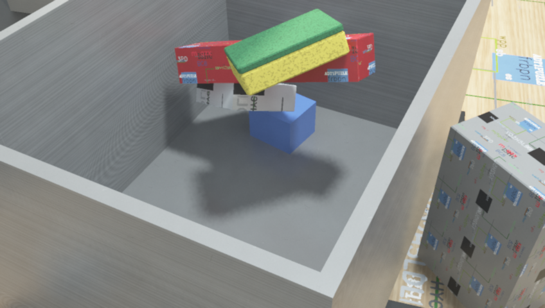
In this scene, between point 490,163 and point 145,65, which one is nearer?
point 490,163

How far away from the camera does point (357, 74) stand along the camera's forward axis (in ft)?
1.54

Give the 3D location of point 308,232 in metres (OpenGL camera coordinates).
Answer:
(0.035, -0.076, -0.535)

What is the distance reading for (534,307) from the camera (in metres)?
0.47

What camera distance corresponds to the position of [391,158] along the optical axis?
0.29 meters

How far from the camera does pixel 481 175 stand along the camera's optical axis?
40.2 centimetres

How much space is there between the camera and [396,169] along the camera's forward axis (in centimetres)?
28.5

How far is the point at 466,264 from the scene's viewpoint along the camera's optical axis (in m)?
0.45

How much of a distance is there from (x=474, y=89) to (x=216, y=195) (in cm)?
37.3

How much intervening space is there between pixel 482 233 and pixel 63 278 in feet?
0.99

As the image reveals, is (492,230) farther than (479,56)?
No

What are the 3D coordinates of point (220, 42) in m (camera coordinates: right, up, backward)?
(-0.053, 0.113, -0.560)

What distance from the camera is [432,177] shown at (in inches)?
20.62

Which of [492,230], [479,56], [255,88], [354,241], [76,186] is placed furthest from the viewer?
[479,56]

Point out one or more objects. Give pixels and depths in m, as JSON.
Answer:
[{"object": "box", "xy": [244, 102], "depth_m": 0.544}, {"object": "sponge", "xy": [286, 51], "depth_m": 0.444}, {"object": "block", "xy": [285, 125], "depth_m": 0.599}]

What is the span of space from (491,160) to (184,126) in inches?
14.71

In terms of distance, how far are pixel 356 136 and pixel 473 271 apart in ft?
0.77

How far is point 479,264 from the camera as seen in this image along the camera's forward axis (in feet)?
1.43
